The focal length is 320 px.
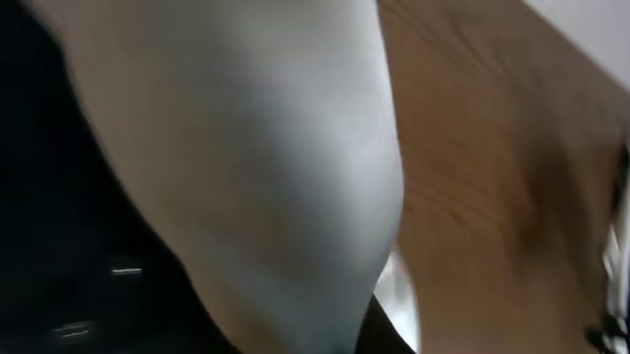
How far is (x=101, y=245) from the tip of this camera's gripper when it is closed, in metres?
0.14

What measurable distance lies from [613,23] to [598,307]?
19.53 inches

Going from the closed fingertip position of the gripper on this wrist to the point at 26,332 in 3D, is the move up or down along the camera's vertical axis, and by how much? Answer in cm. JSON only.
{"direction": "down", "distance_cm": 4.2}

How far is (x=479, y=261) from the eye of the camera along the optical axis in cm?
41.4

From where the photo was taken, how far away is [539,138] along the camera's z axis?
0.50 meters

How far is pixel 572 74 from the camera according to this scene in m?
0.57

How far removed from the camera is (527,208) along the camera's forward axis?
477mm

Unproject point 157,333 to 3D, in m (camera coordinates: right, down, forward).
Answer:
(-0.091, 0.089, 0.181)

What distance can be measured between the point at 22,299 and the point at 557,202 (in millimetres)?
658

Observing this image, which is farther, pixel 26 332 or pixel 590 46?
pixel 590 46

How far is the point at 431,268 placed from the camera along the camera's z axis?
36.8cm

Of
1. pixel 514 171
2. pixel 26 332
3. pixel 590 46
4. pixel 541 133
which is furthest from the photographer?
pixel 590 46

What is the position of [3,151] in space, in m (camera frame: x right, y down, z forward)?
(-0.151, -0.013, 0.152)

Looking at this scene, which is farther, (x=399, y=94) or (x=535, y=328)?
(x=535, y=328)

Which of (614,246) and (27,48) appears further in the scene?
(614,246)

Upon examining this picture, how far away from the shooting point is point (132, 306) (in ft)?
0.58

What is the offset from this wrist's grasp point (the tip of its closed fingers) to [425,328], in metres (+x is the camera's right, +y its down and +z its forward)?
(0.124, 0.137, 0.264)

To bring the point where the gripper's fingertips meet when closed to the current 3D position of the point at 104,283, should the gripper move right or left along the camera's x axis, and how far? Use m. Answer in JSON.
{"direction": "left", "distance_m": 0.113}

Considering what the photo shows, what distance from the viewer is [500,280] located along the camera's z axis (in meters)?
0.43

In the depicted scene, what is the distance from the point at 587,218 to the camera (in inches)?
22.78

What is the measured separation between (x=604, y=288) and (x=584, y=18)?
491 mm

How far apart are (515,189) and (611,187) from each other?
1.154ft

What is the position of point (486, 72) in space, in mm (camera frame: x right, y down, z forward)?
(236, -146, 439)

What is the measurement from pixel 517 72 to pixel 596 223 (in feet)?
1.15

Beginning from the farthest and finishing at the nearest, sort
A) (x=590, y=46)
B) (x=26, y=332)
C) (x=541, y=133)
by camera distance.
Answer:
(x=590, y=46) → (x=541, y=133) → (x=26, y=332)

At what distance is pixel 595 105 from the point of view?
613mm
